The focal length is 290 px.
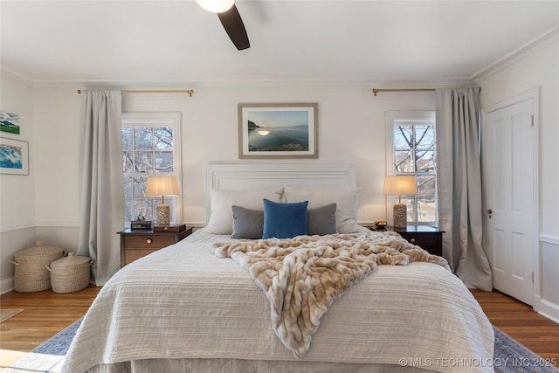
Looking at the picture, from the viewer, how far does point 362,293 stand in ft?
4.87

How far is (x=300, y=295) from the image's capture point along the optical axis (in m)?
1.42

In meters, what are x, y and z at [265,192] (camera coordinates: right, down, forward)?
(-0.15, 0.06, 3.02)

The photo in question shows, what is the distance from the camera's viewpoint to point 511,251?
3020 millimetres

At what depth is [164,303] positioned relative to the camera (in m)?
1.52

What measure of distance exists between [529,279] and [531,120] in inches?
60.4

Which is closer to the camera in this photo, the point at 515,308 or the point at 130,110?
the point at 515,308

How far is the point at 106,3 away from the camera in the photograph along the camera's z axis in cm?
202

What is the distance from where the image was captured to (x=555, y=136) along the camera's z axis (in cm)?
253

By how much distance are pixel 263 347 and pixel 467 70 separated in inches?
140

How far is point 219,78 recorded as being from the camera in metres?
3.45

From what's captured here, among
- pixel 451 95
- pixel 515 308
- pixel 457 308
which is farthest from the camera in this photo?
pixel 451 95

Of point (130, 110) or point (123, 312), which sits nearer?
point (123, 312)

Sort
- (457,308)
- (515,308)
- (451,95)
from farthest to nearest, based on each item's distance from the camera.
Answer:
(451,95) > (515,308) > (457,308)

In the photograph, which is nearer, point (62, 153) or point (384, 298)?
point (384, 298)

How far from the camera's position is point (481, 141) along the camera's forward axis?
3.39m

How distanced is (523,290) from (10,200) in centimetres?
565

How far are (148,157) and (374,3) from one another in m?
3.07

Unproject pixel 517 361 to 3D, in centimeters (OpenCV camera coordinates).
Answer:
(160, 118, 193)

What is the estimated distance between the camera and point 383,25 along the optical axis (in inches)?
91.4

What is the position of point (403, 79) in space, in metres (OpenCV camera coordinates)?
(1.51, -1.30, 3.47)

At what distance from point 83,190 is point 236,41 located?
2720 millimetres

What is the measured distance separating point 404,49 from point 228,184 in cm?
238
